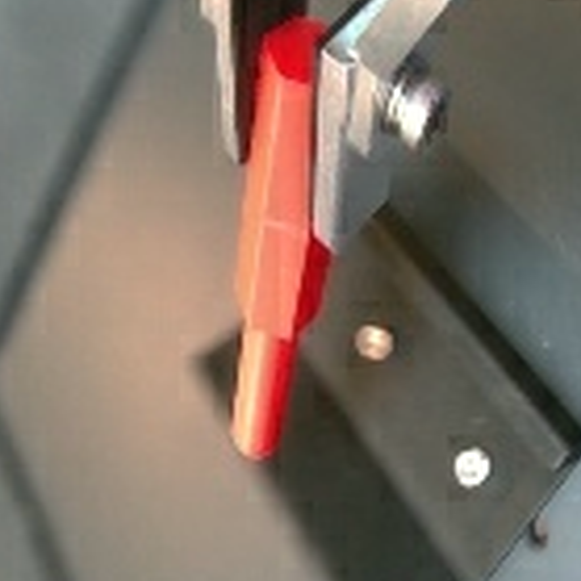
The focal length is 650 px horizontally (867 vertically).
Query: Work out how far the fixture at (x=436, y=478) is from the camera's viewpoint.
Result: 244mm
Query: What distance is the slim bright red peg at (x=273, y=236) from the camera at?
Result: 152mm
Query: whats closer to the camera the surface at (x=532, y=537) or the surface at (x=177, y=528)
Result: the surface at (x=532, y=537)
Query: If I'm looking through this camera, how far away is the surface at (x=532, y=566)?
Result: 230mm
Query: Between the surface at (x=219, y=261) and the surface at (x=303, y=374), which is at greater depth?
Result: the surface at (x=219, y=261)
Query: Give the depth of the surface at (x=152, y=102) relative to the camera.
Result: 343mm
